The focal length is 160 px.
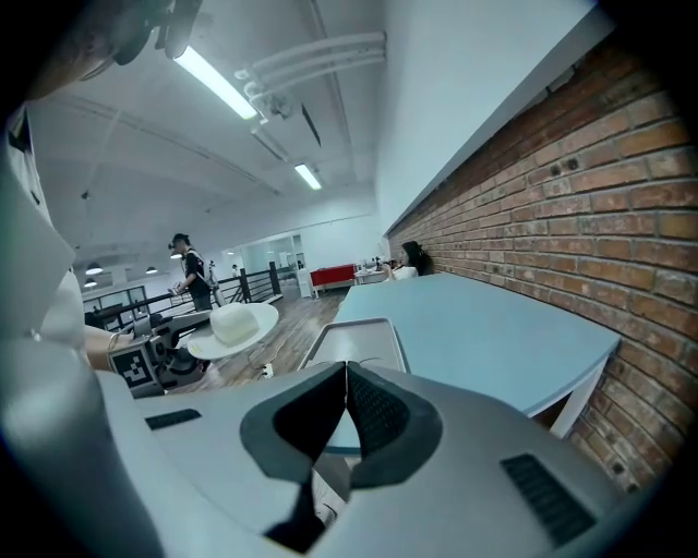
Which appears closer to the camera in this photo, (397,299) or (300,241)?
(397,299)

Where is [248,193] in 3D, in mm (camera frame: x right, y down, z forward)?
(-2941, -2645, 4156)

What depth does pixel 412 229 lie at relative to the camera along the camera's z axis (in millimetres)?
2047

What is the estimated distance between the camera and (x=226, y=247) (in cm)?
492.4

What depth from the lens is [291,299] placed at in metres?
4.991

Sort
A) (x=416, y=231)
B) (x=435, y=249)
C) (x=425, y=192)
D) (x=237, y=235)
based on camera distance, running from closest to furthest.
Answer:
(x=425, y=192)
(x=435, y=249)
(x=416, y=231)
(x=237, y=235)

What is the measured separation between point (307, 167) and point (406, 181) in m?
2.336

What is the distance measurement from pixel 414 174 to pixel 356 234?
3.492m

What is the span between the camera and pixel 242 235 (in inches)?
191.55

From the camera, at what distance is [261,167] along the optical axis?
10.112 ft

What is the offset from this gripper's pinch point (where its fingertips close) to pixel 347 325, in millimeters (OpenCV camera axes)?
(9, 103, 472)

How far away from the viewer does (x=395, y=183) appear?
192.7 centimetres

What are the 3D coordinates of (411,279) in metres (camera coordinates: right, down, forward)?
(0.510, -0.018, 1.242)

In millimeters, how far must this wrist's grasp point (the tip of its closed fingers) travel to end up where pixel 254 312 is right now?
231

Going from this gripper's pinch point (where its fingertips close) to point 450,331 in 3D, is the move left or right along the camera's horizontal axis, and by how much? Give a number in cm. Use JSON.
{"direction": "right", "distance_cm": 31.6}

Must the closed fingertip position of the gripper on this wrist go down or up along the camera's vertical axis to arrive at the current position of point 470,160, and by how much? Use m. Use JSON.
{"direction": "up", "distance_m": 0.710}

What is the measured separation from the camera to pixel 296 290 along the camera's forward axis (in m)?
5.474

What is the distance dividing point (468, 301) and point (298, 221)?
4.993 metres

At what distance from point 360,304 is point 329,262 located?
4.135 m

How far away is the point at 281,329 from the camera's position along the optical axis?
2.690 m

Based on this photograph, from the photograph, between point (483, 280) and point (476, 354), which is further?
point (483, 280)

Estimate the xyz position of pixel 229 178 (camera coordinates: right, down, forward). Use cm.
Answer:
(-282.6, -250.8, 310.1)

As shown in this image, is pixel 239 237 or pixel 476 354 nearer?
pixel 476 354

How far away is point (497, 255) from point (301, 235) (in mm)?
4934

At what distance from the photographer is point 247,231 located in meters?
4.842

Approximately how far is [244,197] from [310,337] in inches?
190.97

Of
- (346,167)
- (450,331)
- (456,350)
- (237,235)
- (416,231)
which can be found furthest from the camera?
(237,235)
